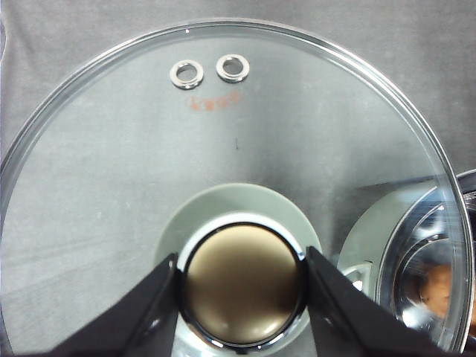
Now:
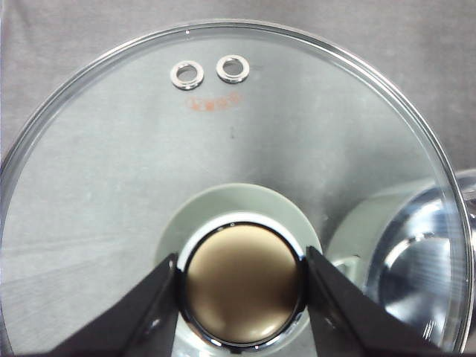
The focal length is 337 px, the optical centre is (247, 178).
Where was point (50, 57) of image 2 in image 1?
[54, 77]
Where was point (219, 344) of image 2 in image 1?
moved
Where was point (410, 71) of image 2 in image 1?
[411, 71]
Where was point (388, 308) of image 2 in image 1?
[402, 310]
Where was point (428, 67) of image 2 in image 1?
[428, 66]
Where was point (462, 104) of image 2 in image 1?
[465, 101]
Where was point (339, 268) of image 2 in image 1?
[350, 272]
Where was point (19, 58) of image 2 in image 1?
[24, 79]
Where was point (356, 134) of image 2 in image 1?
[360, 136]
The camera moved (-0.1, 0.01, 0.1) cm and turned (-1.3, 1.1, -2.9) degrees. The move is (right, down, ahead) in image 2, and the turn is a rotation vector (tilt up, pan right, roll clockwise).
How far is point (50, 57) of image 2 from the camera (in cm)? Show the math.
Match in image 1: (54, 77)
Lens distortion: small
Without the rotation = (54, 77) rotated by (1.3, -1.1, 2.9) degrees = (50, 57)
Disparity in x = 50 − 50 = 0 px, too small to triangulate
Estimated depth ≈ 45.6 cm
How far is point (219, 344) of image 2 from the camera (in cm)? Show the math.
Match in image 1: it moved, so can't triangulate
Estimated depth ≈ 10.8 cm
